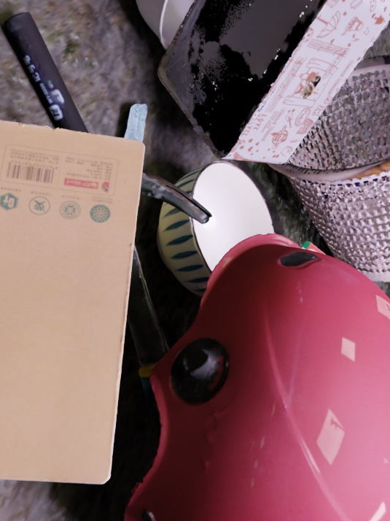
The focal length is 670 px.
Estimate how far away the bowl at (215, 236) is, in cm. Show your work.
Endpoints: (162, 260), (253, 180)
Physical size ≈ 10.3 cm
Size in the image = √((253 - 162)² + (260 - 180)²) = 121 px
Distance = focal length × physical size / size in the image = 670 × 10.3 / 121 = 57.0 cm
